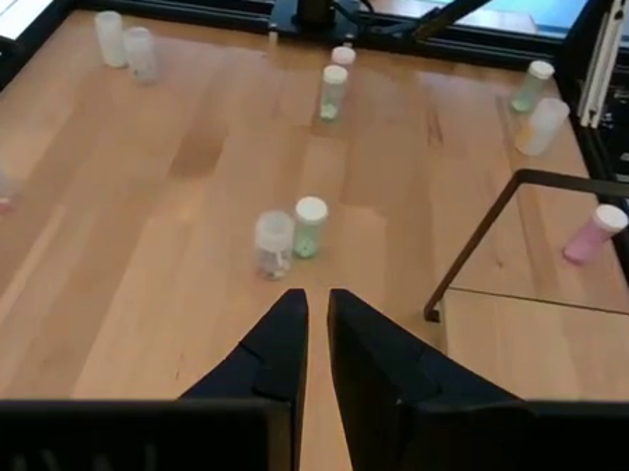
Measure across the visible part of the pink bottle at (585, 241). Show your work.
Real span ≈ 6.5 cm
Endpoints: (568, 259), (618, 209)
Apparent span = √((618 − 568)² + (259 − 209)²) = 71 px
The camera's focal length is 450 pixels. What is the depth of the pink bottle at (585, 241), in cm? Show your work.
Depth = focal length × real span ÷ apparent span = 450 × 6.5 ÷ 71 = 41.2 cm
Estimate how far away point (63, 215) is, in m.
0.449
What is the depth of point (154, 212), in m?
0.458
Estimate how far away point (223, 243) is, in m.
0.440
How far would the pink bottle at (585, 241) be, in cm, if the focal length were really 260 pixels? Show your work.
Depth = focal length × real span ÷ apparent span = 260 × 6.5 ÷ 71 = 23.8 cm
